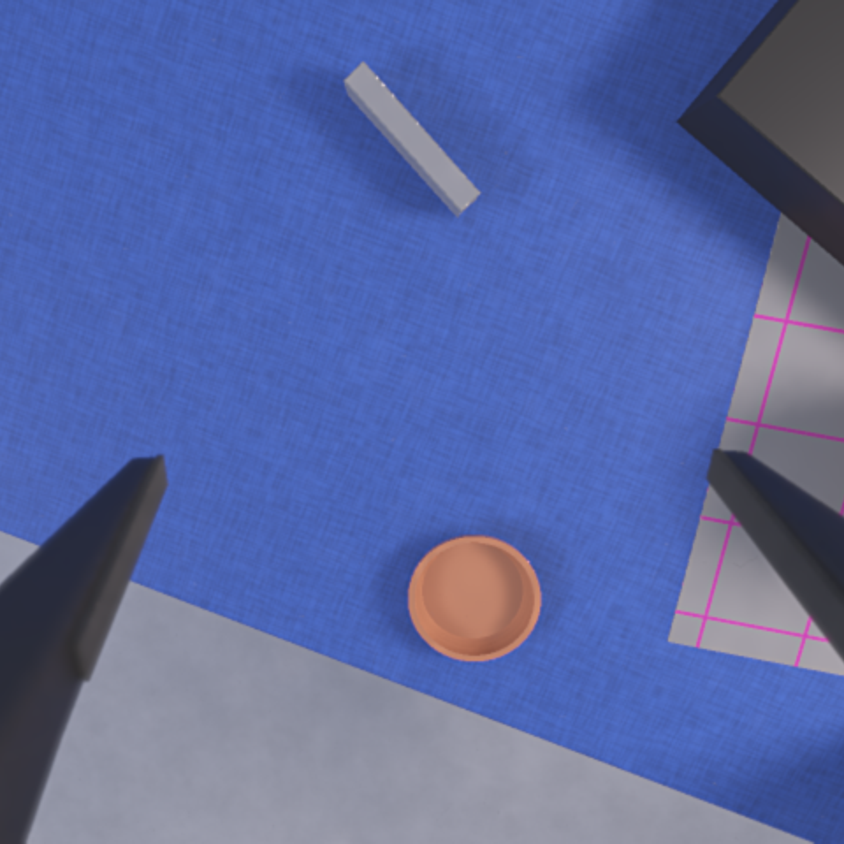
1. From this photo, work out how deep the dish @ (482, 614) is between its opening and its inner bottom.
13 millimetres.
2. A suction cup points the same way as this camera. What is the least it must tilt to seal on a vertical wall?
80 deg.
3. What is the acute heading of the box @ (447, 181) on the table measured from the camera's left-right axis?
48 deg.
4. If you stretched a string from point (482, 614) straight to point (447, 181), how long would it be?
237 millimetres.
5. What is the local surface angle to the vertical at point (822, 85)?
90 deg.
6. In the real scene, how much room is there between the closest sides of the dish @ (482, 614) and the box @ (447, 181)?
170 millimetres.
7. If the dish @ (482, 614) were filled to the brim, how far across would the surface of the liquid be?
66 millimetres.
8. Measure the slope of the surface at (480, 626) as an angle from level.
1 deg.
